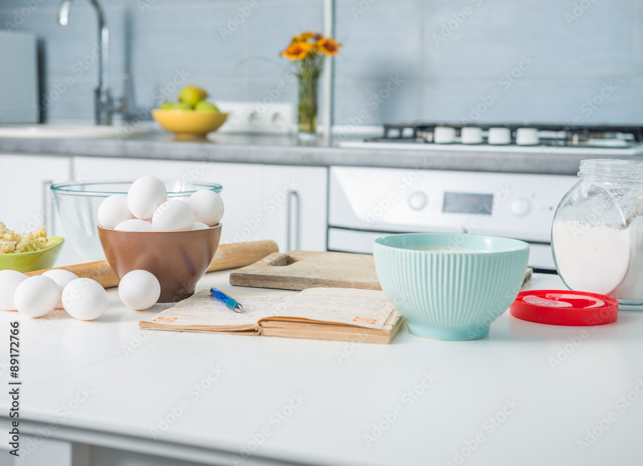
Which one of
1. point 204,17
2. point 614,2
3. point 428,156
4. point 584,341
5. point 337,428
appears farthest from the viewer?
point 204,17

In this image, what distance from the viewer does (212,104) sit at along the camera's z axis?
255cm

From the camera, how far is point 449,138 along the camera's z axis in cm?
191

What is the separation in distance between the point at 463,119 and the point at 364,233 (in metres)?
0.80

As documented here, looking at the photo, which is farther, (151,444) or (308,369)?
(308,369)

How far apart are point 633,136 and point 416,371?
62.0 inches

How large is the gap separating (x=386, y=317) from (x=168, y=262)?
0.92ft

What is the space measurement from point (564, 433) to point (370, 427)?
0.48 feet

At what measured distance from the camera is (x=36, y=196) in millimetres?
2240

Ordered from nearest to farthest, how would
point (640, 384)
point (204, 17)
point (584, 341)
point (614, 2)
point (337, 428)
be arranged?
point (337, 428) → point (640, 384) → point (584, 341) → point (614, 2) → point (204, 17)

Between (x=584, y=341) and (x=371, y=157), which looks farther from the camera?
(x=371, y=157)

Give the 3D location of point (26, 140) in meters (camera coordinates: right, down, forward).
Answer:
(-1.00, -0.31, 2.24)

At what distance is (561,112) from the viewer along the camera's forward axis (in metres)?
2.33

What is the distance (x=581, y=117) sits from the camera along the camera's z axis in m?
2.30

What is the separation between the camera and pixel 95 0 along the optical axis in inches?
111

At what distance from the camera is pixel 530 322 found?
810mm

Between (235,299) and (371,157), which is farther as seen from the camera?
(371,157)

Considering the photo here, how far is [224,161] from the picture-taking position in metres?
2.03

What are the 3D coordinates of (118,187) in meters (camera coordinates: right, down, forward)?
(-0.33, -0.07, 1.06)

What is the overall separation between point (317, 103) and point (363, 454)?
7.08ft

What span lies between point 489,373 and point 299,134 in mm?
1814

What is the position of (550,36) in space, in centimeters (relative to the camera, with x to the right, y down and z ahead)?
(80, -69, 231)

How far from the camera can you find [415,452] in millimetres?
470
